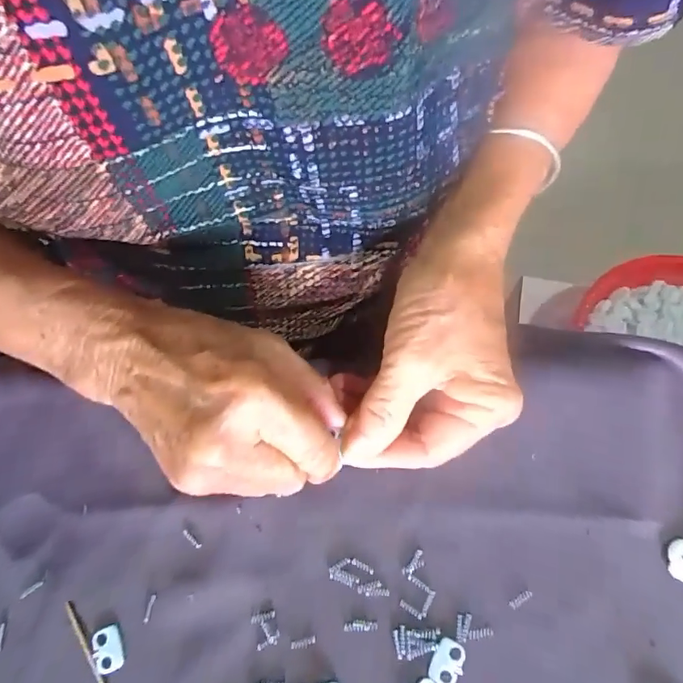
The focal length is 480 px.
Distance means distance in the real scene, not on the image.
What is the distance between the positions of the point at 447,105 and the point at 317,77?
0.065 metres

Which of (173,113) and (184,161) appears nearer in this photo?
(173,113)

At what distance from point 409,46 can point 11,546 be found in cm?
28.9

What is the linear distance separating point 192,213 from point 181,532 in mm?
157

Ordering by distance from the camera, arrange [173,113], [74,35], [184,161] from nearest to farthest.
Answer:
[74,35] → [173,113] → [184,161]

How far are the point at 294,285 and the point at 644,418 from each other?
0.663 ft

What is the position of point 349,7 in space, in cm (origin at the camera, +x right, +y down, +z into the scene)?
(0.3, -10.8, 15.5)

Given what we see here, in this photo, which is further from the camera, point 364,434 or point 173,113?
point 364,434

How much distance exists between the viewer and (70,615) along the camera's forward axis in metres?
0.227

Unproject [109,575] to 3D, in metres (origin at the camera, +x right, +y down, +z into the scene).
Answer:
(-0.113, 0.115, 0.233)

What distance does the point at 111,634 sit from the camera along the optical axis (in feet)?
0.731

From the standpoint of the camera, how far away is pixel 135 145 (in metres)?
0.184

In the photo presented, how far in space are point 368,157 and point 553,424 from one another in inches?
6.59

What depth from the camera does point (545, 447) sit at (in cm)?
25.1

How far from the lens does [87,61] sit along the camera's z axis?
6.02 inches

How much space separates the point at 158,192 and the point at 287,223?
0.064 m

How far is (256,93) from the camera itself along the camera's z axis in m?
0.180

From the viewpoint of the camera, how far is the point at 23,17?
0.463 feet

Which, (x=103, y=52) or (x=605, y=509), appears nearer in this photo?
(x=103, y=52)

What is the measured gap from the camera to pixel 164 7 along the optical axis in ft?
0.488

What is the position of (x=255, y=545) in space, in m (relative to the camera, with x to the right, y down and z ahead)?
(-0.042, 0.100, 0.234)

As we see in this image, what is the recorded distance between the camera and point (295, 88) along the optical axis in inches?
6.99

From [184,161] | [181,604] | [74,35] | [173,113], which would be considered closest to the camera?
[74,35]
